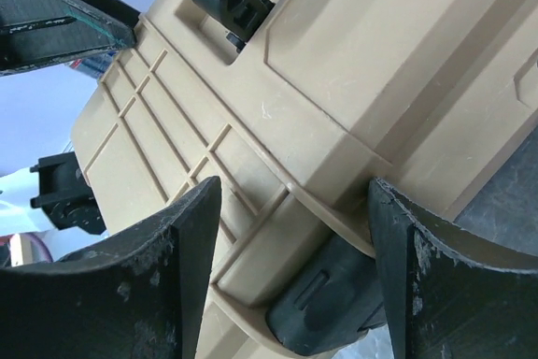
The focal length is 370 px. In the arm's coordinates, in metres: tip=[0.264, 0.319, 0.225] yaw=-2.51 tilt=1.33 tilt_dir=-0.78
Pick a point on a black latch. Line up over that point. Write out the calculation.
Black latch: pixel (322, 310)
Where the gripper would land: (292, 185)
Gap right in the picture ≈ 0.007 m
Gap up in the picture ≈ -0.046 m
Picture right, in the arm's axes = (cos(yaw), sin(yaw)) = (cos(-2.51), sin(-2.51)) = (-0.807, -0.590)
Picture up, in the arm's axes = (-sin(yaw), cos(yaw)) = (0.590, -0.807)
Move = gap right × picture right + gap up × picture up = 0.007 × (-0.807, -0.590) + (-0.046) × (0.590, -0.807) = (-0.033, 0.033) m
New position = tip + move = (0.264, 0.319) + (-0.033, 0.033) = (0.231, 0.352) m
Distance to move = √((-0.033)² + 0.033²) = 0.047 m
Lined up before moving (within 0.02 m)? 0.047 ≥ 0.02, so no
